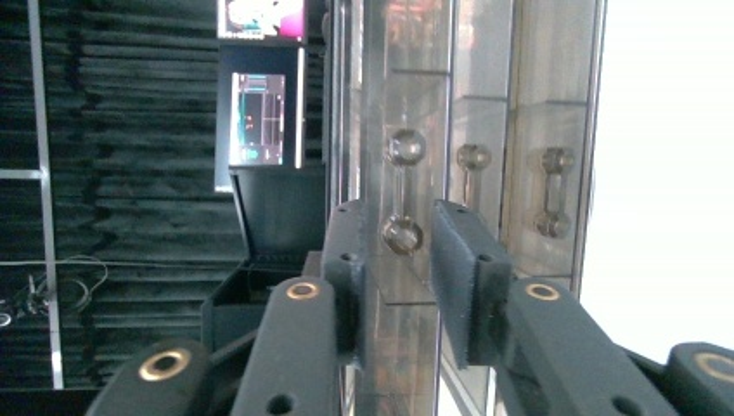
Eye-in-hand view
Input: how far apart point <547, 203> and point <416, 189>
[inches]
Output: Straight line: 2.9 in.
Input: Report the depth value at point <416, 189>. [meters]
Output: Somewhere near 0.095 m.
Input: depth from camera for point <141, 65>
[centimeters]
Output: I'd estimate 174.5 cm.
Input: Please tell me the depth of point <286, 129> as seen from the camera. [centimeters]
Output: Maybe 159.1 cm.
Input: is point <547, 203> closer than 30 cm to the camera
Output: yes
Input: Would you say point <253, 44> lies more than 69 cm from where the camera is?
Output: yes
